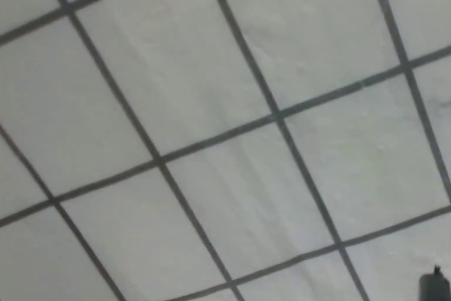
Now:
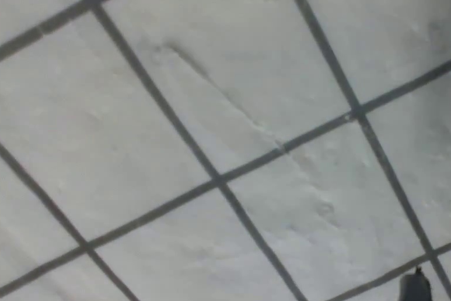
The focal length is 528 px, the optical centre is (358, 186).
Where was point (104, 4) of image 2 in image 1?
[414, 70]
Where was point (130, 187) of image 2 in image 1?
[388, 204]
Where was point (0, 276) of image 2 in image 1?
[268, 260]
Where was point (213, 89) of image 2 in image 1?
out of view
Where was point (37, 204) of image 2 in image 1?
[314, 208]
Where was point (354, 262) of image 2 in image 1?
out of view
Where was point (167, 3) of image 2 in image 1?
out of view
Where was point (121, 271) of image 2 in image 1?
[360, 267]
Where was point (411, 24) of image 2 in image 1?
out of view
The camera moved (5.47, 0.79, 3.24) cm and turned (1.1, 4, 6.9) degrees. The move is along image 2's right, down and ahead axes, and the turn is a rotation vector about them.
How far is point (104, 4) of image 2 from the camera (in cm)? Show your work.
Same point in image 1: (414, 70)
Lens distortion: small
With the camera's turn undone = (414, 70) rotated by (-1.1, -4, -6.9) degrees = (363, 77)
Shift in x = 363 - 104 = 259 px
Pixels from centre = 363 - 358 = 5 px
Depth = (focal length * move right - pixels from centre * move ahead) / shift = (528 * 5.47 - 5 * 3.24) / 259 = (2888.16 - 16.2) / 259 = 2871.96 / 259 = 11.1 cm
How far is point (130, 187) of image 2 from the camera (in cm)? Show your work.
Same point in image 1: (388, 204)
Lens distortion: small
With the camera's turn undone = (388, 204) rotated by (-1.1, -4, -6.9) degrees = (354, 213)
Shift in x = 354 - 130 = 224 px
Pixels from centre = 354 - 358 = -4 px
Depth = (focal length * move right - pixels from centre * move ahead) / shift = (528 * 5.47 - (-4) * 3.24) / 224 = (2888.16 - (-12.96)) / 224 = 2901.12 / 224 = 13.0 cm
